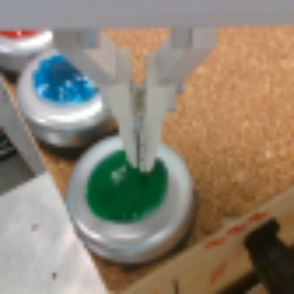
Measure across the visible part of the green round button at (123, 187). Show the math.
Real size: about 3.9 cm
Edges: (89, 178), (163, 199)
Size in the image = sqrt((163 - 89)^2 + (199 - 178)^2) = 77 px
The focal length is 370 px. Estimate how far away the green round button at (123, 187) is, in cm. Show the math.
Distance from the camera = focal length * real size / size in the image = 370 * 3.9 / 77 = 18.7 cm
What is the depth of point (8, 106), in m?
1.25
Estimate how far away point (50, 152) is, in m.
0.25
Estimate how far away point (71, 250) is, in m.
0.66
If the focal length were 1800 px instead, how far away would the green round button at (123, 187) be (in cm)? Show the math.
Distance from the camera = focal length * real size / size in the image = 1800 * 3.9 / 77 = 91.2 cm
